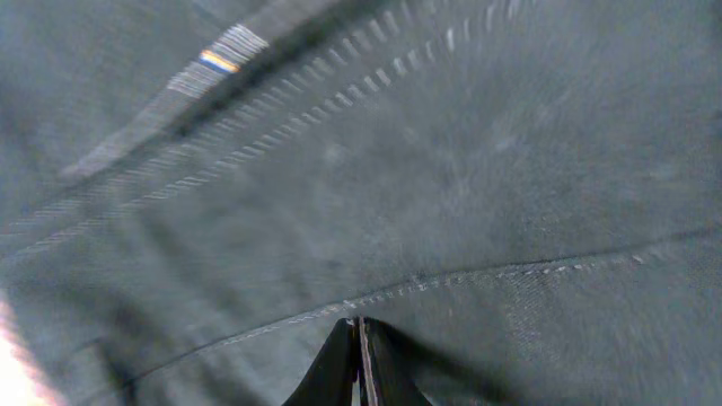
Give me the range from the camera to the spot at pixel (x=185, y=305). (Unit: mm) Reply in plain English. Roughly 156mm.
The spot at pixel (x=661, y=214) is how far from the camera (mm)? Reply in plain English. It's 97mm away.
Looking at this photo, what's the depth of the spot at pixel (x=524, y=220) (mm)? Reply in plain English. Looks like 109mm.
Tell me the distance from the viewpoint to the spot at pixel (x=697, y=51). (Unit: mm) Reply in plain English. Close to 90mm.
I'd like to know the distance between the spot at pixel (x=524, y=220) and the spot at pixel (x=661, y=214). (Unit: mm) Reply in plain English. Around 34mm, point to point.
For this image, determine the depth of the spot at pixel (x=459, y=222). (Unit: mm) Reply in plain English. Close to 115mm.
